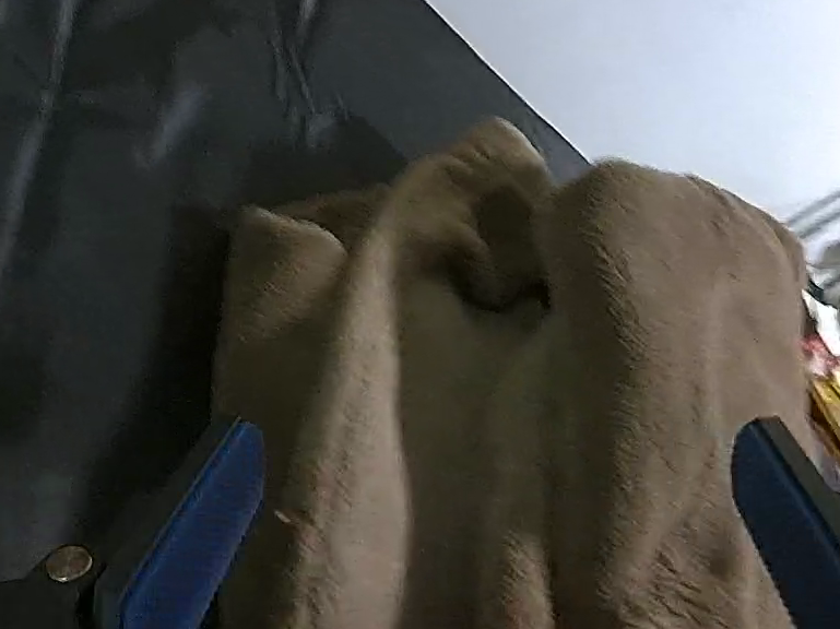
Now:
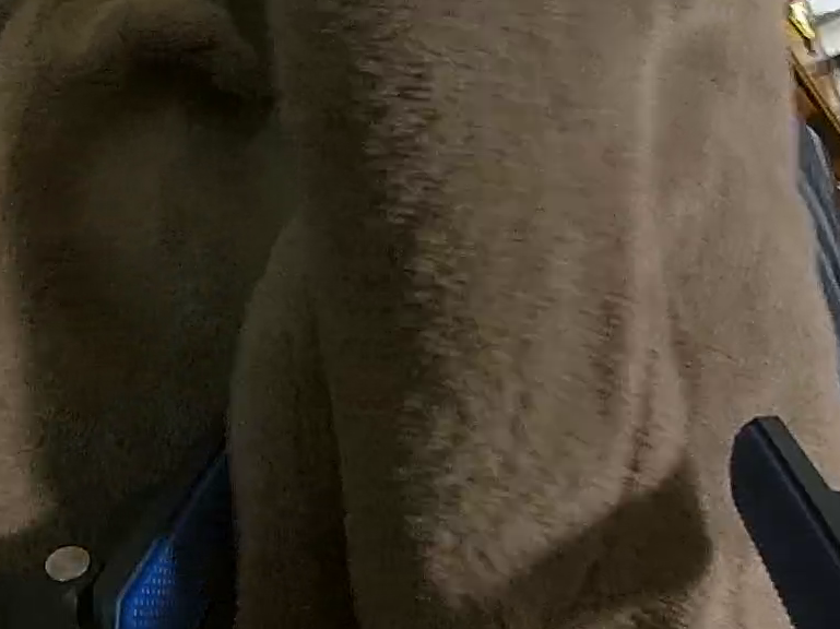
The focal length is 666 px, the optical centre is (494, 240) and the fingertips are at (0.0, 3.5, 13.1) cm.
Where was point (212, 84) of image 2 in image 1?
[471, 292]
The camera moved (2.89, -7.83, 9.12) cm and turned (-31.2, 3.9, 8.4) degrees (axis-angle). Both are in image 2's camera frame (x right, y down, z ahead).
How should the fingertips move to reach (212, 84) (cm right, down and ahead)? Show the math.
In image 1: (471, 292)
Lens distortion: too large to triangulate
Depth ≈ 13.0 cm
Right of the camera ≈ -6.0 cm
Down from the camera ≈ -3.3 cm
Offset = (right, down, depth) - fingertips = (-6.0, -3.3, 13.0) - (0.0, 3.5, 13.1) = (-6.0, -6.8, -0.1) cm
Is that point where the fingertips would close? no
